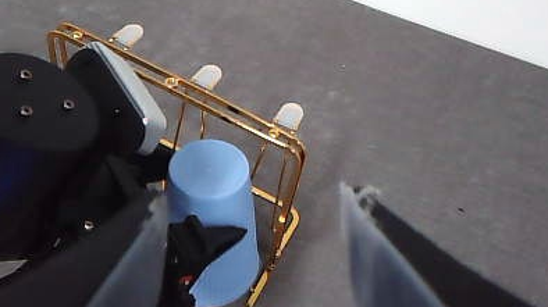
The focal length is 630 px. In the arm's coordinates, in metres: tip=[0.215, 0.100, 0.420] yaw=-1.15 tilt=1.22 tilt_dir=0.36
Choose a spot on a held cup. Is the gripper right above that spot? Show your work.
Held cup: pixel (214, 216)
Going straight down, the gripper lands: below the picture
Gap right in the picture ≈ 0.003 m
Gap up in the picture ≈ 0.126 m
Picture right, in the arm's axes = (cos(yaw), sin(yaw)) = (cos(-1.15), sin(-1.15)) = (0.408, -0.913)
Picture up, in the arm's axes = (-sin(yaw), cos(yaw)) = (0.913, 0.408)
Move = gap right * picture right + gap up * picture up = 0.003 * (0.408, -0.913) + 0.126 * (0.913, 0.408) = (0.116, 0.049) m
Goal = tip + move = (0.215, 0.100) + (0.116, 0.049) = (0.331, 0.149) m
Length of the move = sqrt(0.116^2 + 0.049^2) = 0.126 m
Lined up (within 0.02 m)? 0.126 >= 0.02, so no
